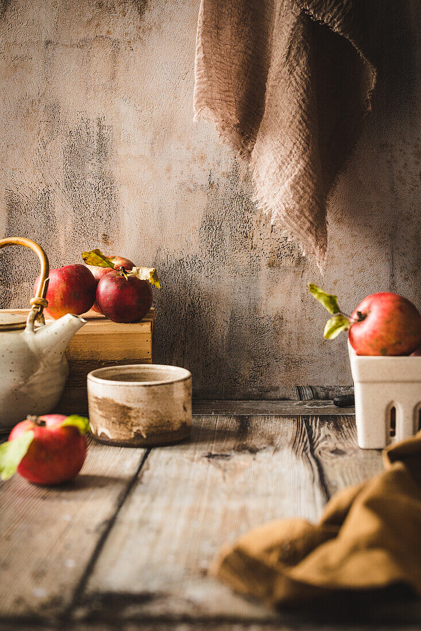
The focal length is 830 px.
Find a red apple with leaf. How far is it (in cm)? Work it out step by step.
Location: (123, 288)
Endpoints: (87, 252), (146, 314)
Size in the image = √((146 − 87)² + (314 − 252)²) = 86 px
Physical size ≈ 10.2 cm
Depth = focal length × physical size / size in the image = 830 × 10.2 / 86 = 98.4 cm
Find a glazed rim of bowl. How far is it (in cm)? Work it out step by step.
Location: (142, 372)
Endpoints: (88, 376), (190, 373)
Size in the image = √((190 − 88)² + (376 − 373)²) = 102 px
Physical size ≈ 11.2 cm
Depth = focal length × physical size / size in the image = 830 × 11.2 / 102 = 91.1 cm
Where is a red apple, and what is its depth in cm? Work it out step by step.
Location: (50, 449)
Endpoints: (31, 416), (68, 479)
Size in the image = √((68 − 31)² + (479 − 416)²) = 73 px
Physical size ≈ 6.7 cm
Depth = focal length × physical size / size in the image = 830 × 6.7 / 73 = 76.2 cm
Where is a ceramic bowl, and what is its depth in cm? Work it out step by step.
Location: (139, 404)
Endpoints: (89, 404), (190, 404)
Size in the image = 190 − 89 = 101 px
Physical size ≈ 10.4 cm
Depth = focal length × physical size / size in the image = 830 × 10.4 / 101 = 85.5 cm
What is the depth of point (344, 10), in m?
0.898
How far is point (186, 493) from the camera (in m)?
0.751
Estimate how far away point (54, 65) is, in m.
1.075
